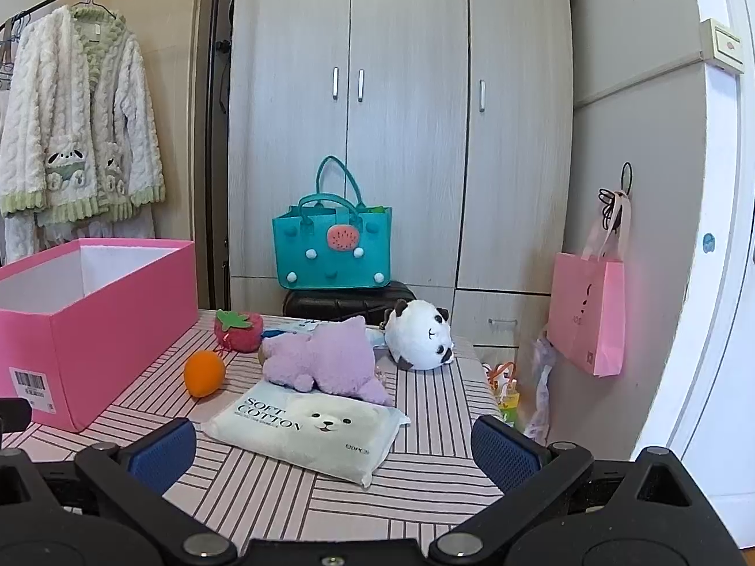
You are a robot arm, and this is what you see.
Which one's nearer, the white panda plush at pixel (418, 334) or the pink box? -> Pretty sure it's the pink box.
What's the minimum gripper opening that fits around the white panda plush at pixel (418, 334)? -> The white panda plush at pixel (418, 334): about 6.8 cm.
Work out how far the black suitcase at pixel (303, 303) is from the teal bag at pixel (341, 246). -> Roughly 16.9 cm in a straight line.
